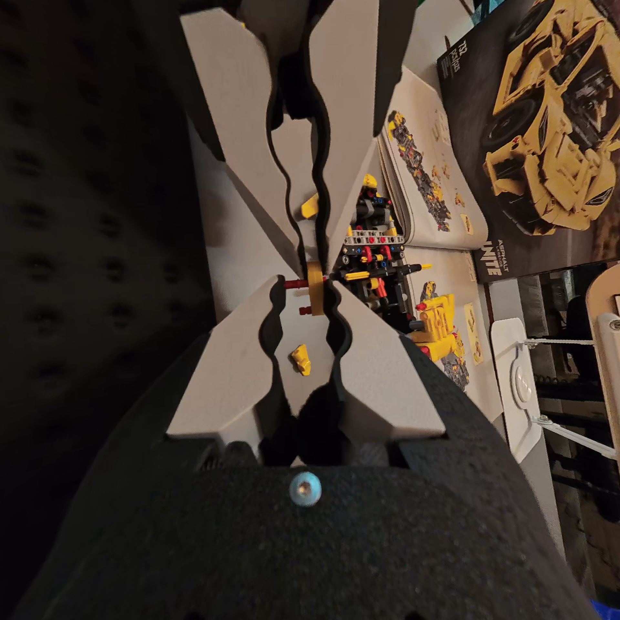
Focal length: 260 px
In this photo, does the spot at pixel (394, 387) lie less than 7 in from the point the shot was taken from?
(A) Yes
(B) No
A
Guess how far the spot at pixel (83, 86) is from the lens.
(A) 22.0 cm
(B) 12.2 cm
B
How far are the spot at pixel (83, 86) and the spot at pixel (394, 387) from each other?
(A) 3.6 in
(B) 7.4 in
B
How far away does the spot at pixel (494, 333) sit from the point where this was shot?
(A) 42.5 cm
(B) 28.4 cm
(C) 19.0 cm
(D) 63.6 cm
A
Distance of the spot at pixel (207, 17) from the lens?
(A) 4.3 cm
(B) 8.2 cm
B
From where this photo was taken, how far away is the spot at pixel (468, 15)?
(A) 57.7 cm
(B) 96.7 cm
A
